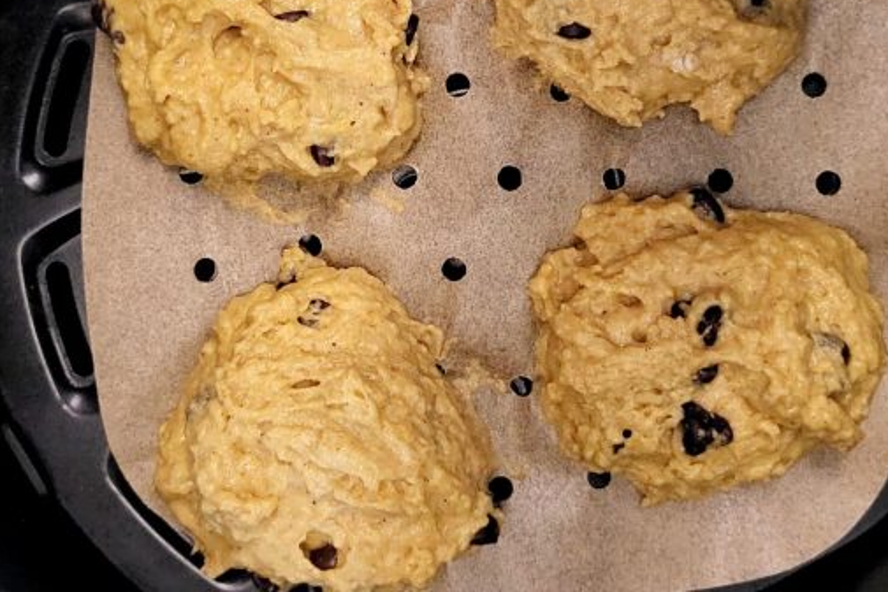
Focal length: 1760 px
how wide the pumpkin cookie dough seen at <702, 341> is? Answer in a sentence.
The pumpkin cookie dough seen at <702, 341> is approximately 8.0 cm in width.
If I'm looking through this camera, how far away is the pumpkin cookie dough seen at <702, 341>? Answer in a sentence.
The camera depth at the pumpkin cookie dough seen at <702, 341> is 40.7 cm.
